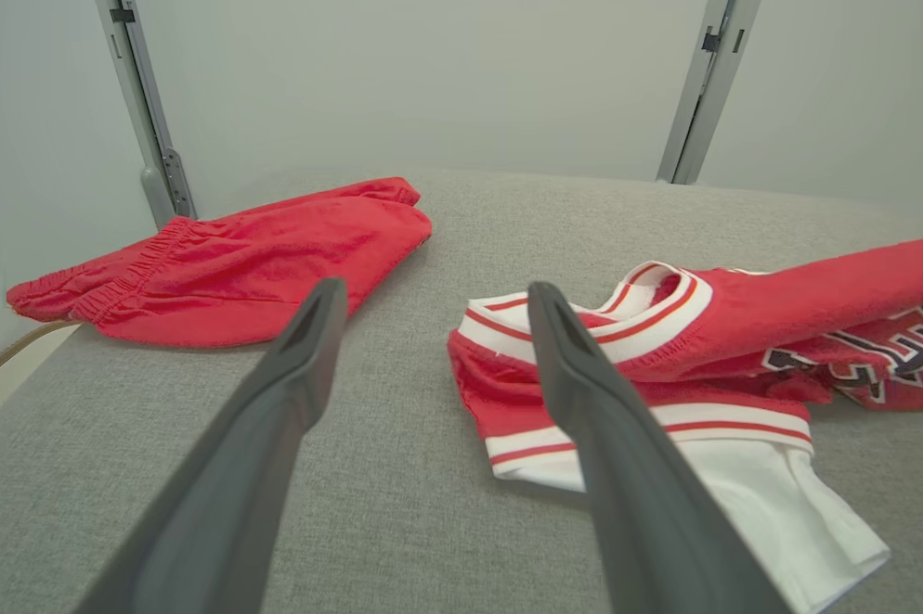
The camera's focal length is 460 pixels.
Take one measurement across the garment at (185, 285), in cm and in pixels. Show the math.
True size ~ 28.6 cm
Edges: (25, 316), (425, 240)
Size in the image = sqrt((425 - 25)**2 + (316 - 240)**2) = 407 px
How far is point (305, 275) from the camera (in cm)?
28.7
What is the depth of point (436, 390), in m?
0.244
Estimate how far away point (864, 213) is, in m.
0.439
